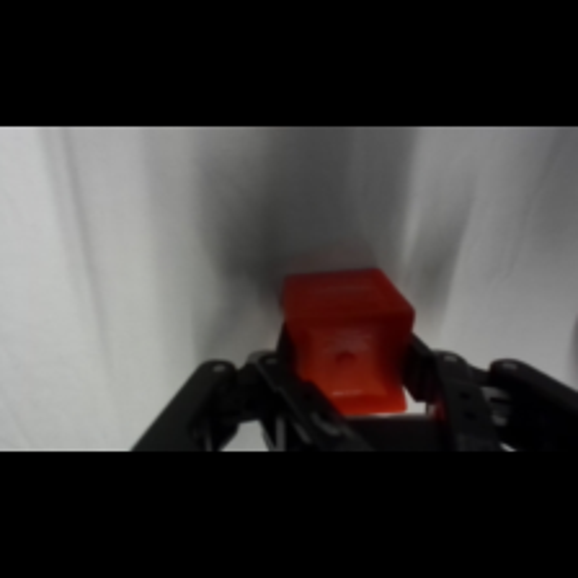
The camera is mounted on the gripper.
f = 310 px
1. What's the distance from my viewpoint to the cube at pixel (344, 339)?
roughly 12.8 centimeters
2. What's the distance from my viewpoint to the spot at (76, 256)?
roughly 17.3 centimeters
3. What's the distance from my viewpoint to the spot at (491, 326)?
roughly 18.4 centimeters
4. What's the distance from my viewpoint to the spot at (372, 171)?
roughly 15.4 centimeters
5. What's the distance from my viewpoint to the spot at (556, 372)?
roughly 19.6 centimeters
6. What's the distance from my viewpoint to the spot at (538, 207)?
roughly 15.9 centimeters
